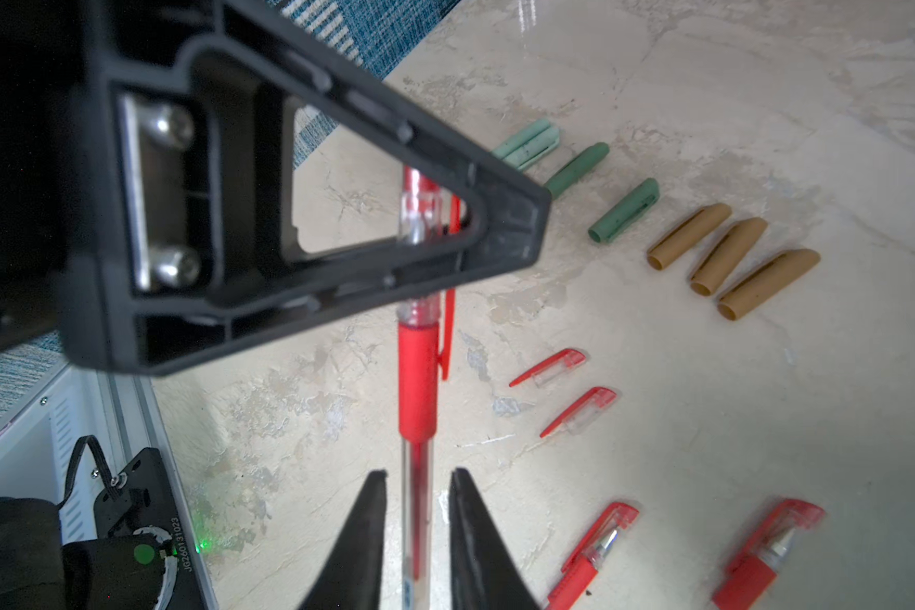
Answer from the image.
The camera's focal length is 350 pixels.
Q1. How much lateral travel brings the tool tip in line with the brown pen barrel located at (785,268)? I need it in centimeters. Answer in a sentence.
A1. Measured sideways from the fingers, the position of the brown pen barrel located at (785,268) is 22 cm to the right.

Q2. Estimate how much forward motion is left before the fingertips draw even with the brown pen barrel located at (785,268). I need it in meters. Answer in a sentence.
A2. The remaining forward travel before the fingers are even with the brown pen barrel located at (785,268) is 0.13 m.

